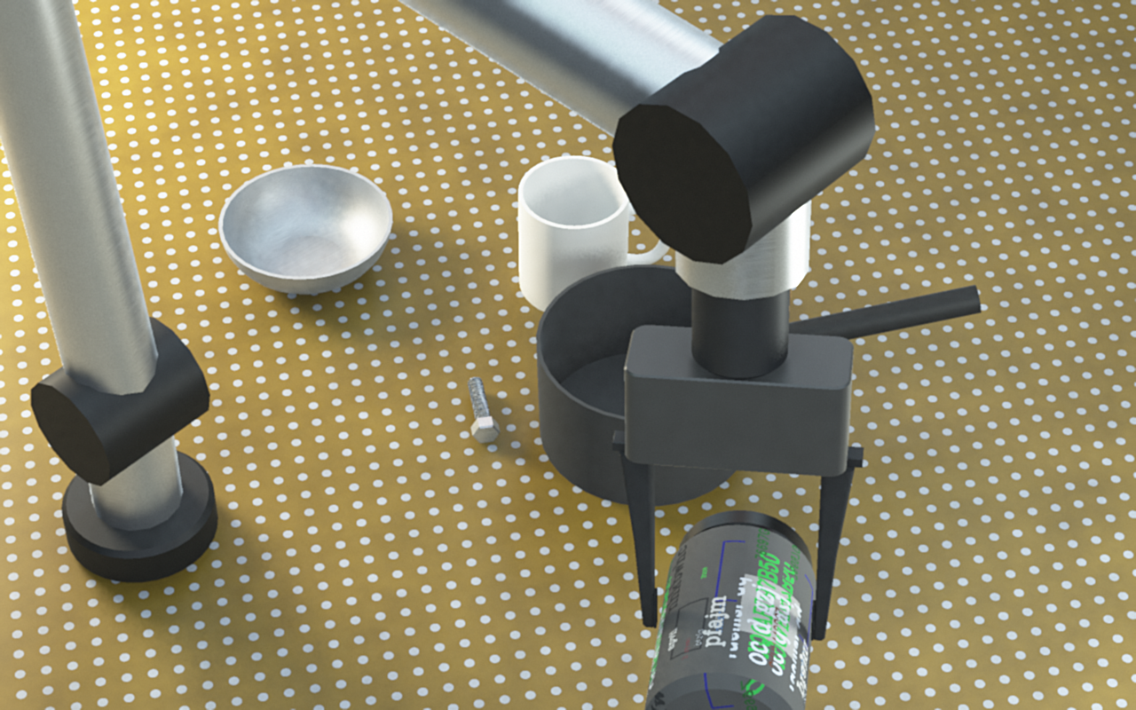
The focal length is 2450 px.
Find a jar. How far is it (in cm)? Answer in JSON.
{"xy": [735, 618], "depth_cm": 130.0}
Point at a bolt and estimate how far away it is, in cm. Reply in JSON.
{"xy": [484, 420], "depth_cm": 189.3}
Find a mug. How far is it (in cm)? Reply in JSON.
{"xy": [568, 247], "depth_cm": 194.8}
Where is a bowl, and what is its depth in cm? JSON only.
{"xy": [305, 227], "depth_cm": 207.1}
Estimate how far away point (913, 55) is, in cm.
225.3
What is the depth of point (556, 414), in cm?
183.5
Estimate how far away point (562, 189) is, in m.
2.02
